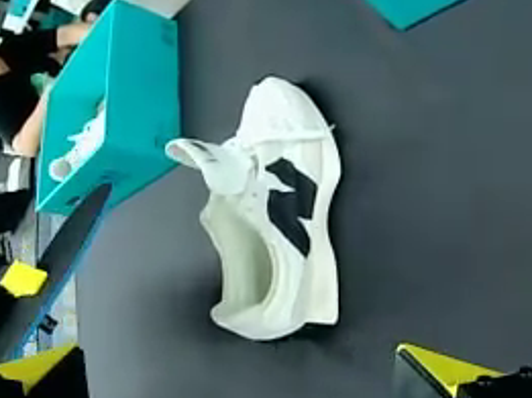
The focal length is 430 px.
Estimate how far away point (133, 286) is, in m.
0.752
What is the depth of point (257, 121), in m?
0.471
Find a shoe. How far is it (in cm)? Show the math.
Location: (272, 178)
Endpoints: (204, 226), (334, 191)
Size in pixels = √((334 - 204)² + (226 - 191)²) = 135 px
True size ≈ 13.9 cm
Distance = focal length · true size / size in pixels = 430 · 13.9 / 135 = 44.3 cm
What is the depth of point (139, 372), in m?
0.701
